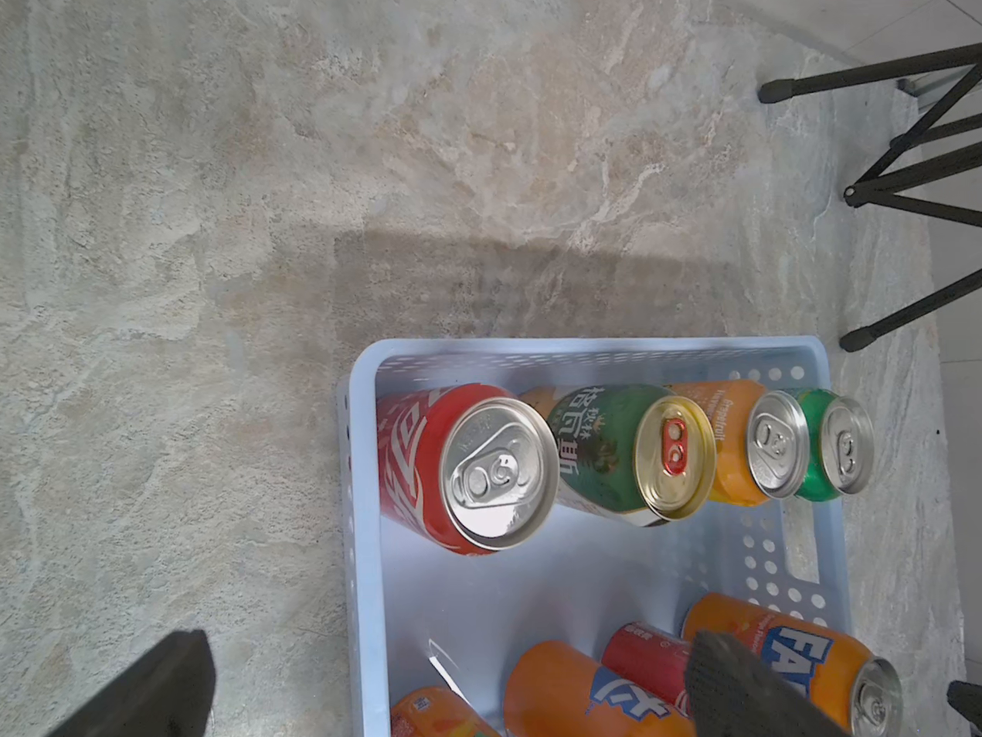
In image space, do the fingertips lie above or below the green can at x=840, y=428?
In the camera image, the fingertips are below the green can at x=840, y=428.
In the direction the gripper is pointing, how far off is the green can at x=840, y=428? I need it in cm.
About 18.8cm.
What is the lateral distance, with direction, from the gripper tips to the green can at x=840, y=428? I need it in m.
Looks like 0.227m to the right.
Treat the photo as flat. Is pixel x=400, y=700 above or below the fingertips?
In the photo, pixel x=400, y=700 is below the fingertips.
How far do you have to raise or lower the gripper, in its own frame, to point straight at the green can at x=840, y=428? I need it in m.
It's 0.082m down.
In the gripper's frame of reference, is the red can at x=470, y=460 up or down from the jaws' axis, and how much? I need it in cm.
Move 3.1cm down.
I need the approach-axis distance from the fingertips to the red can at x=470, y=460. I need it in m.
Looks like 0.092m.
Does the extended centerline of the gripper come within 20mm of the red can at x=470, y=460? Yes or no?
no
